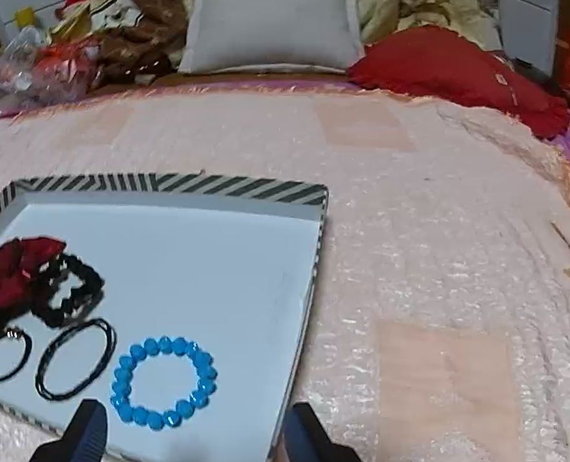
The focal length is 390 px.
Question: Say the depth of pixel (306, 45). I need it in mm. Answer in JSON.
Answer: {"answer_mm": 776}

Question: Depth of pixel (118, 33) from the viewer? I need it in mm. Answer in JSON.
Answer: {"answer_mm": 786}

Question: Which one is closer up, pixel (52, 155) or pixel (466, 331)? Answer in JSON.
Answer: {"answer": "pixel (466, 331)"}

